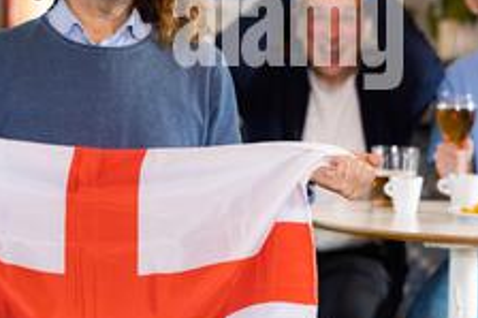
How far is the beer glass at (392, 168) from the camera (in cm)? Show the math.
Endpoints: (388, 145), (388, 204)
Actual span ≈ 13.4 cm
Span in the image = 204 - 145 = 59 px
Focal length ≈ 1400 px
Distance from the camera = focal length × actual span / span in the image = 1400 × 13.4 / 59 = 318.0 cm
